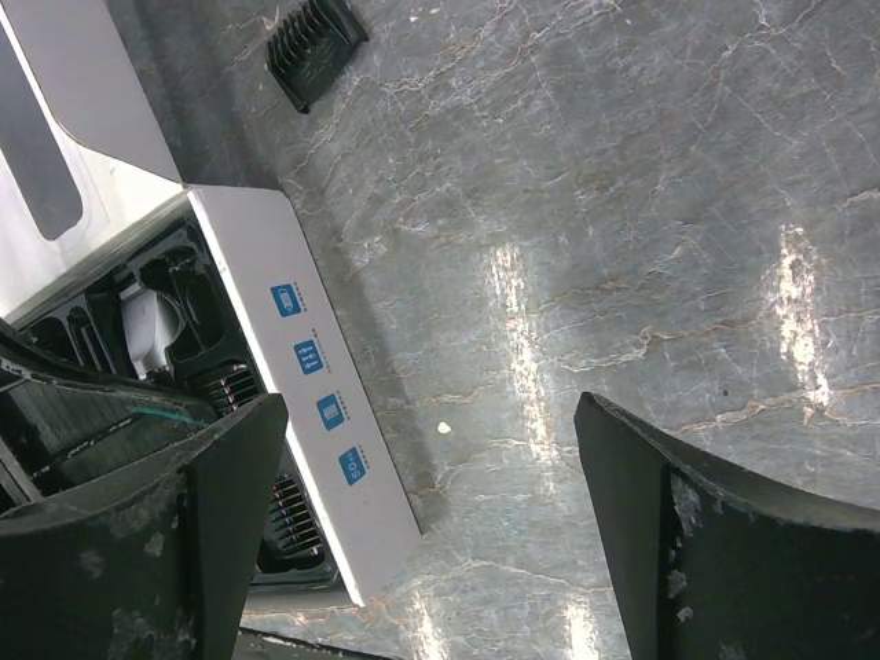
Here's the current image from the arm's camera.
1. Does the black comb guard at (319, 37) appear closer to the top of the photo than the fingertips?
Yes
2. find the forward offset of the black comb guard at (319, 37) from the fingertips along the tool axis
0.186 m
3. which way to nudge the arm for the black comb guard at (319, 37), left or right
Left
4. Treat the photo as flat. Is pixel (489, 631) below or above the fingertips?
Below
